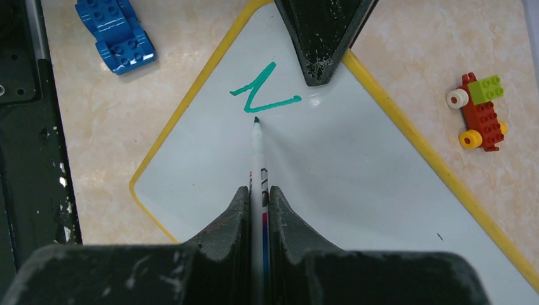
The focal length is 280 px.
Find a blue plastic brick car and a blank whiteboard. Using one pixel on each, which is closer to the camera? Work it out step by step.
Blue plastic brick car: at (107, 16), depth ≈ 30.6 cm
Blank whiteboard: at (361, 185), depth ≈ 17.3 cm
Comparison: 17.3 < 30.6
Answer: blank whiteboard
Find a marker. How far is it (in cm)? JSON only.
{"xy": [259, 195], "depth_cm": 12.0}
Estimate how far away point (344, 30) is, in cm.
12.8
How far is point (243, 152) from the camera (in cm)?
20.5
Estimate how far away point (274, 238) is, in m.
0.078
